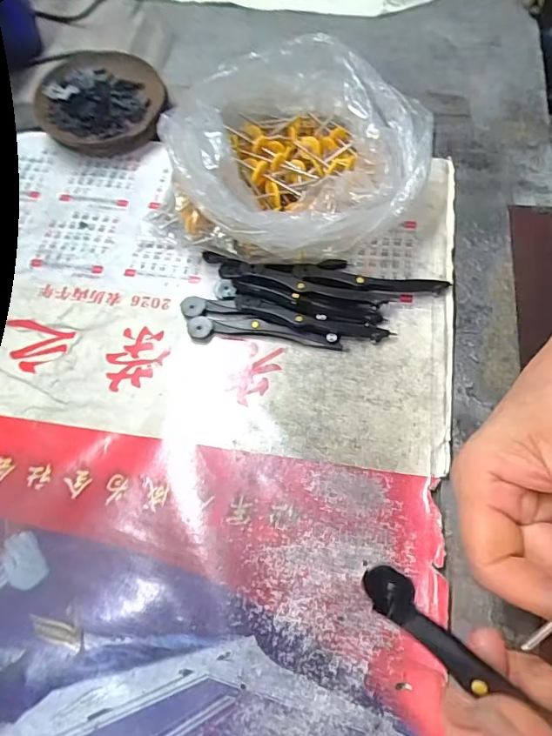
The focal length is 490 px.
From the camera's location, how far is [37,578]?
0.974ft

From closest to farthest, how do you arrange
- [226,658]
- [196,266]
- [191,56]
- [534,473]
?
[534,473], [226,658], [196,266], [191,56]

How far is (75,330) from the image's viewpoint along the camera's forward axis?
371 mm

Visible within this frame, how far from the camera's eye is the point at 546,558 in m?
0.197

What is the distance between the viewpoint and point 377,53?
1.567 ft

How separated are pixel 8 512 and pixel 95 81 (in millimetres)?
387

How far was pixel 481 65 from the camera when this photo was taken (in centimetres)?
46.5

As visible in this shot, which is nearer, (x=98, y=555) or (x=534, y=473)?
(x=534, y=473)

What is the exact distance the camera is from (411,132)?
36.1 centimetres

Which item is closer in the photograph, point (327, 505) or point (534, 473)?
point (534, 473)

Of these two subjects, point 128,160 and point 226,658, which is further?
point 128,160

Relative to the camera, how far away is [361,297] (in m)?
0.354

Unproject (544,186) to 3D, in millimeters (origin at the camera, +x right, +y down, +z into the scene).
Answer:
(221, -149, 401)

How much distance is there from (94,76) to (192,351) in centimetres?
29.9

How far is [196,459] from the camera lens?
1.063 ft

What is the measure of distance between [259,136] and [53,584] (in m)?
0.358

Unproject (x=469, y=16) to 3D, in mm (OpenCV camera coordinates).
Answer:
(196, -356, 492)

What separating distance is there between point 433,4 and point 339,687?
61.9 centimetres

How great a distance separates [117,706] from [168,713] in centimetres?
2.9

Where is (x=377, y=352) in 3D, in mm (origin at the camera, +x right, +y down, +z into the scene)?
(72, -11, 347)

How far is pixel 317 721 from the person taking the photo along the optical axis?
0.258 meters

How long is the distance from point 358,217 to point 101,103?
280 mm

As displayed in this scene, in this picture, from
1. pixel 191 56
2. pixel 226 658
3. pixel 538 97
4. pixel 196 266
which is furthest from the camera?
pixel 191 56
